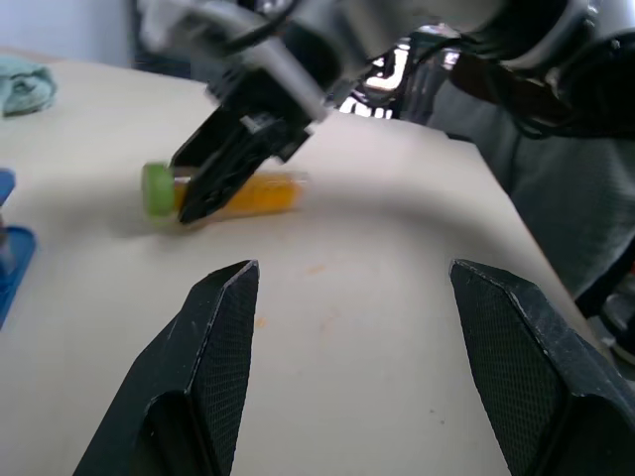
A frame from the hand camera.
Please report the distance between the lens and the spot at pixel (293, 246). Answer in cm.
25.9cm
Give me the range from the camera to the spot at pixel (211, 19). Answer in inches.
8.1in
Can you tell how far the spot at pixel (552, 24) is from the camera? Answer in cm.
21.7cm
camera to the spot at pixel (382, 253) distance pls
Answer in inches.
10.7in
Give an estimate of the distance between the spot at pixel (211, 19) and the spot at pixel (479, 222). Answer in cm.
26.1cm
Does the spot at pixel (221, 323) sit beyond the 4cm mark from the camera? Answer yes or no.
yes
